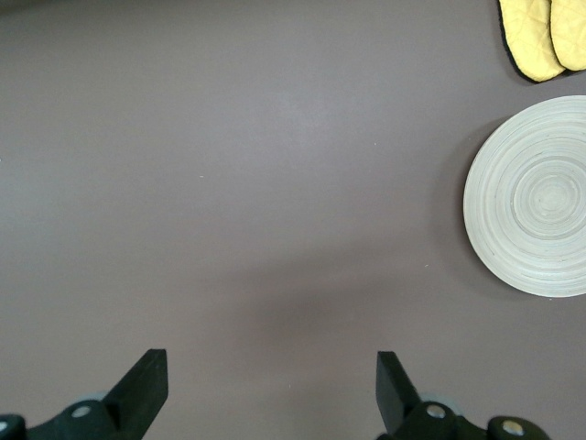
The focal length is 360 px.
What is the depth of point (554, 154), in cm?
53.5
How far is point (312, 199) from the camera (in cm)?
56.7
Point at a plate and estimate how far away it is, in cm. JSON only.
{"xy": [526, 182], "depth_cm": 54.2}
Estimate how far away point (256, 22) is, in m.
0.537
